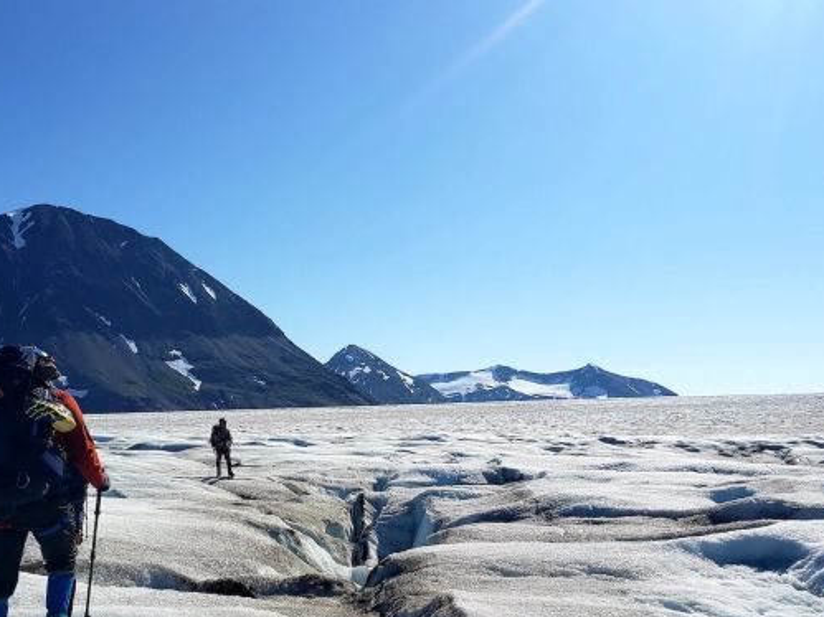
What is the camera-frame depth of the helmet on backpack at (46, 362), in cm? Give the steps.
Edge pixels: (20, 346), (66, 385)
Actual size across the view ≈ 45.5 cm
Size in pixels = sqrt((66 - 20)^2 + (385 - 346)^2) = 60 px
Focal length ≈ 710 px
Depth = focal length * actual size / size in pixels = 710 * 45.5 / 60 = 538.4 cm
